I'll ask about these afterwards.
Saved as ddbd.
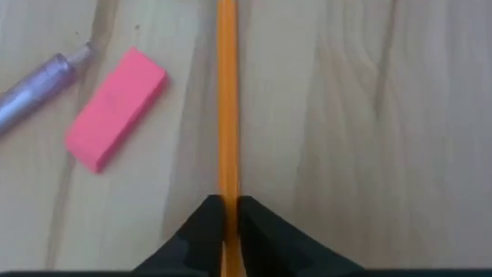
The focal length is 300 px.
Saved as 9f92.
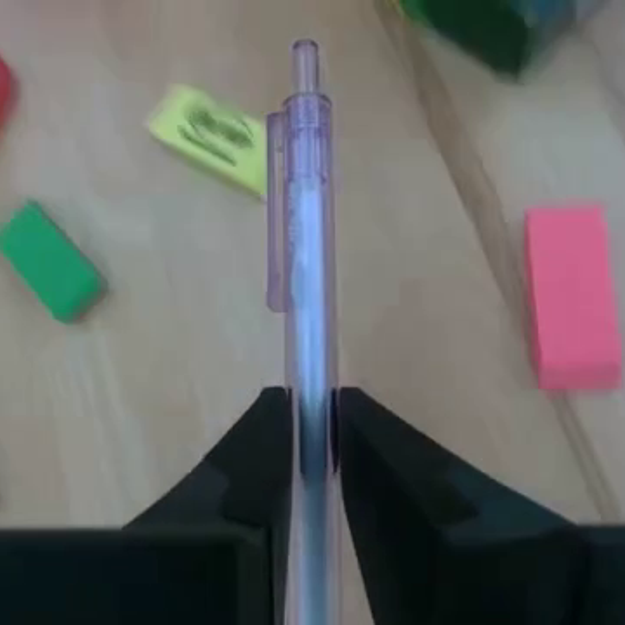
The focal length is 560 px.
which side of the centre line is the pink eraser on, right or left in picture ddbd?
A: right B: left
B
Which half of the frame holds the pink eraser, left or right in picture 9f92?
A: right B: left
A
